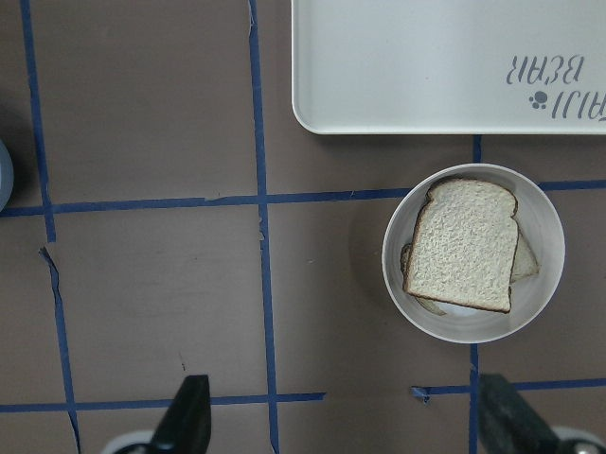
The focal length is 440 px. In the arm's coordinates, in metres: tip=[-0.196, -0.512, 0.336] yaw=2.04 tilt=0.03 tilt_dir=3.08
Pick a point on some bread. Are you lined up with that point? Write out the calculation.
Bread: pixel (464, 246)
Spot straight below the gripper: (314, 254)
Error right in the image ≈ 0.157 m
Error up in the image ≈ 0.010 m
Image right, in the arm's axes = (cos(yaw), sin(yaw)) = (cos(2.04), sin(2.04)) = (-0.452, 0.892)
Image up, in the arm's axes = (-sin(yaw), cos(yaw)) = (-0.892, -0.452)
Move = error right × image right + error up × image up = 0.157 × (-0.452, 0.892) + 0.010 × (-0.892, -0.452) = (-0.080, 0.136) m
New position = tip + move = (-0.196, -0.512) + (-0.080, 0.136) = (-0.276, -0.376) m
Length of the move = √((-0.080)² + 0.136²) = 0.158 m
Lined up (within 0.02 m)? 0.158 ≥ 0.02, so no
